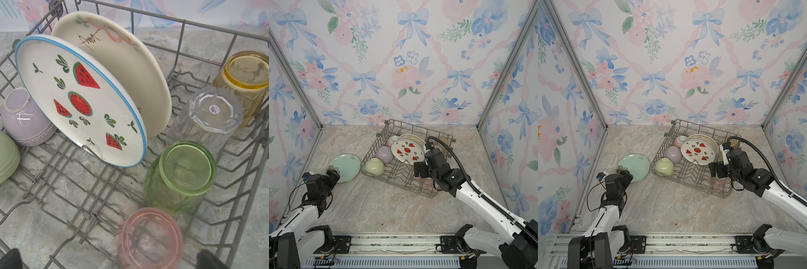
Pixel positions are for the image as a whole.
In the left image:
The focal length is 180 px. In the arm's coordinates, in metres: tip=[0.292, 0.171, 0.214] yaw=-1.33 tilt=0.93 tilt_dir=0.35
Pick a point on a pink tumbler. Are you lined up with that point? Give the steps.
Pink tumbler: pixel (150, 242)
Where the gripper would land if lowered straight down: (121, 254)
Gap right in the picture ≈ 0.029 m
Gap up in the picture ≈ 0.010 m
Picture right, in the arm's axes = (cos(yaw), sin(yaw)) = (cos(-1.33), sin(-1.33)) = (0.238, -0.971)
Picture up, in the arm's axes = (-sin(yaw), cos(yaw)) = (0.971, 0.238)
Move = gap right × picture right + gap up × picture up = 0.029 × (0.238, -0.971) + 0.010 × (0.971, 0.238) = (0.017, -0.026) m
Goal = tip + move = (0.292, 0.171) + (0.017, -0.026) = (0.309, 0.145) m
Length of the move = √(0.017² + (-0.026)²) = 0.031 m
Lined up (within 0.02 m)? 0.031 ≥ 0.02, so no
